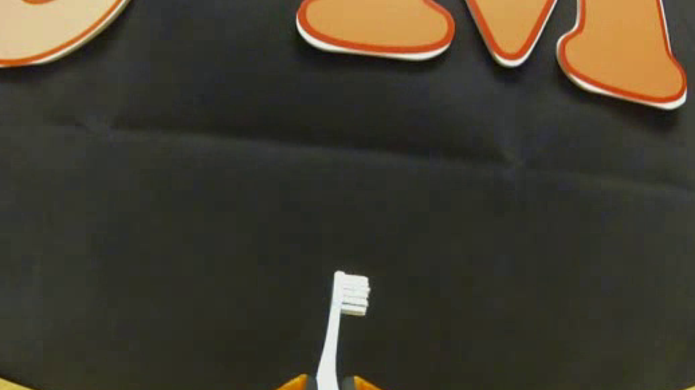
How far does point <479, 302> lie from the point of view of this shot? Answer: about 35.5 centimeters
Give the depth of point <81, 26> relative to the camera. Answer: about 31.7 centimeters
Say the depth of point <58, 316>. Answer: about 33.6 centimeters
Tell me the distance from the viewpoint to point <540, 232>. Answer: about 35.4 centimeters
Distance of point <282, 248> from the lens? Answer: about 34.2 centimeters
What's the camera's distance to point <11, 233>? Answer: about 32.7 centimeters
